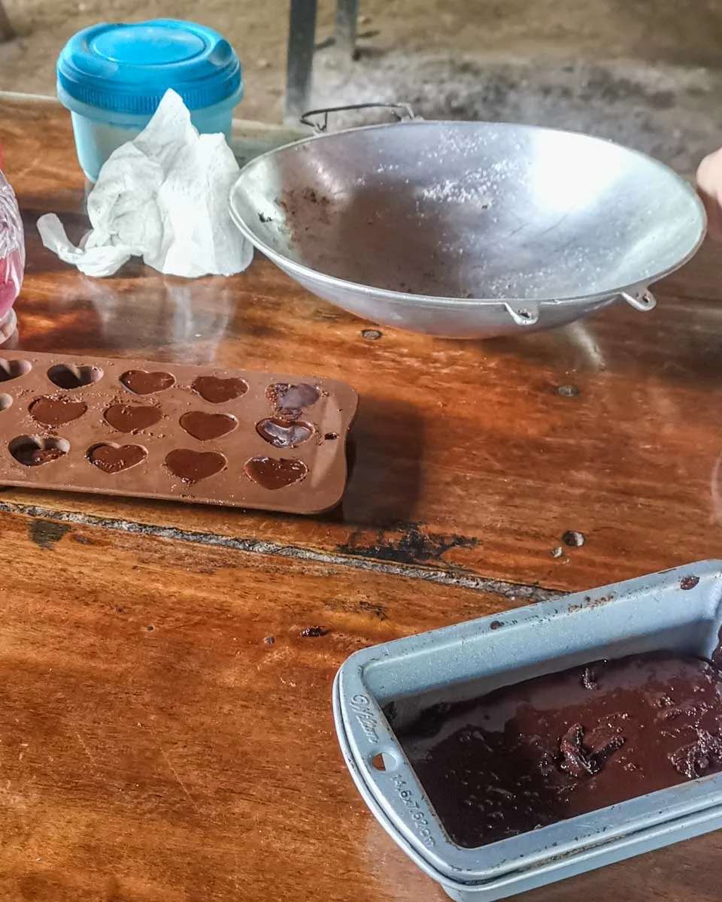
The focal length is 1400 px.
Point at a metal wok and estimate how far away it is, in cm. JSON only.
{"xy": [468, 225], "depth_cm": 86.2}
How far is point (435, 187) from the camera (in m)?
0.864
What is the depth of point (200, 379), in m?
0.729
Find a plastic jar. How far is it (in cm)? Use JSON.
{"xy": [141, 80], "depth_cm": 85.2}
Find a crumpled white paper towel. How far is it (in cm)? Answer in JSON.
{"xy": [161, 204], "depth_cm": 83.7}
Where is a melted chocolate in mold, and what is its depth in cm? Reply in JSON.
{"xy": [194, 464], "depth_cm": 67.8}
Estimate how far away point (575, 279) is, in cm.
82.5
